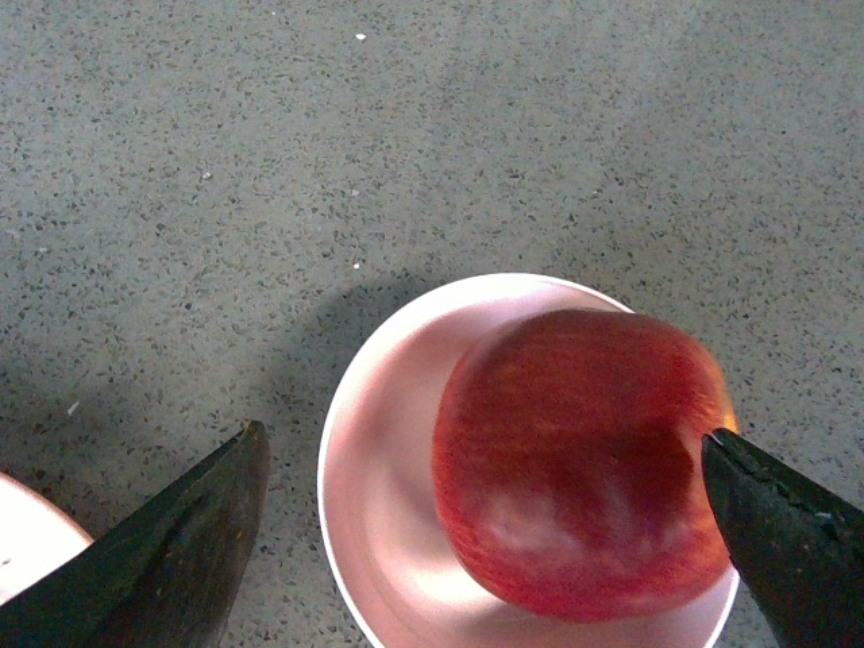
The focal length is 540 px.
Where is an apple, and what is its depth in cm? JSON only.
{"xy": [577, 415], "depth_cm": 10.9}
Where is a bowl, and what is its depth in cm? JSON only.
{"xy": [407, 587], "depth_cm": 16.1}
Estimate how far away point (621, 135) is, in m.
0.257
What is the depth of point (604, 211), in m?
0.236
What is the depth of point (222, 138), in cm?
22.3
